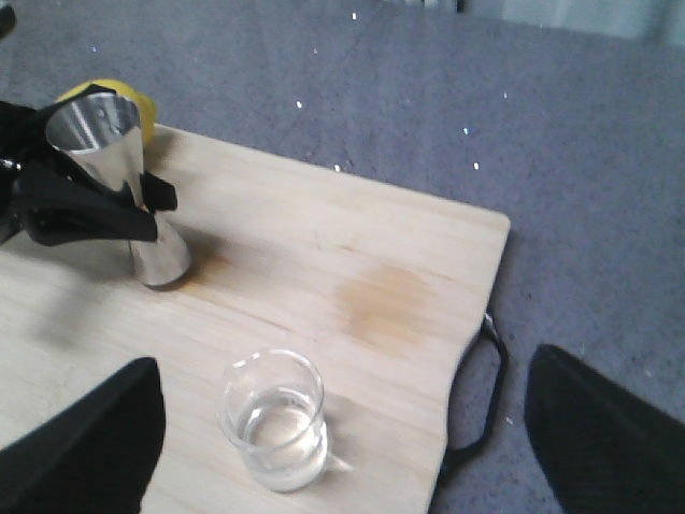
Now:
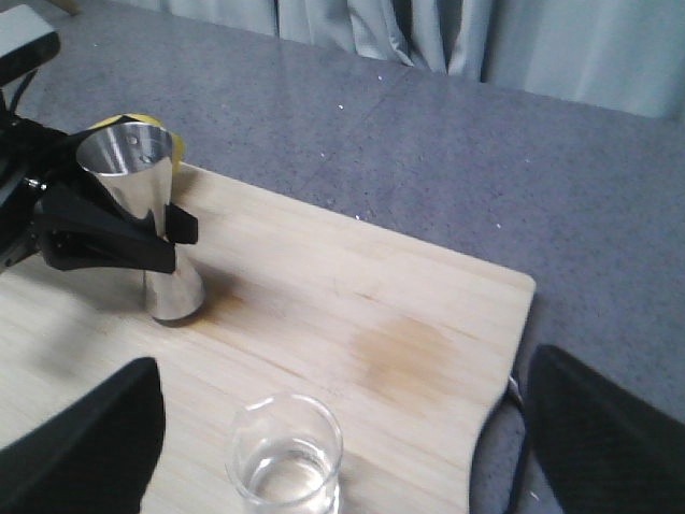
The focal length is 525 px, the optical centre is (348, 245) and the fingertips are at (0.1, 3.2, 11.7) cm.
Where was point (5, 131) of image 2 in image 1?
out of view
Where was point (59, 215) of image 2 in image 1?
[37, 194]
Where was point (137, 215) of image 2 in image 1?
[113, 188]
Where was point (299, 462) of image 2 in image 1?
[288, 407]
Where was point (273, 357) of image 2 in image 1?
[261, 313]
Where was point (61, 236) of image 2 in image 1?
[43, 213]
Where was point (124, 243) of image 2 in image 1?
[104, 216]
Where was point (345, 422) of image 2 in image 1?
[332, 368]
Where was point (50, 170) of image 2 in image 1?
[23, 147]
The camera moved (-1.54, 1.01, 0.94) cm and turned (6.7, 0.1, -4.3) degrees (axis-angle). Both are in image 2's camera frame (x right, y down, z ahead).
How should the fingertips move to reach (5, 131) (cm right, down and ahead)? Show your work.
Same point in image 1: out of view, so can't triangulate
Depth by eye ≈ 28.8 cm
Right of the camera ≈ -18.6 cm
Down from the camera ≈ -6.2 cm
From the fingertips = (right, down, depth) - fingertips = (-18.6, -6.2, 28.8) - (0.1, 3.2, 11.7) = (-18.7, -9.4, 17.1) cm
Between the fingers? no
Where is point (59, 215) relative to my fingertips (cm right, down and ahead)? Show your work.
Same point in image 1: (37, 194)
Lens distortion: small
With the camera's turn undone = (37, 194) rotated by (-6.7, -0.1, 4.3) degrees = (40, 232)
Parallax in x = 40 - 59 = -19 px
Pixels from centre = 40 - 348 = -308 px
Depth = (focal length * move right - pixels from centre * move ahead) / parallax = (525 * (-1.54) - (-308) * 0.94) / (-19) = (-808.5 - (-289.52)) / (-19) = -518.98 / (-19) = 27.3 cm
Right of the camera ≈ -14.8 cm
Down from the camera ≈ -1.5 cm
From the fingertips = (right, down, depth) - fingertips = (-14.8, -1.5, 27.3) - (0.1, 3.2, 11.7) = (-14.9, -4.7, 15.6) cm
Between the fingers? no
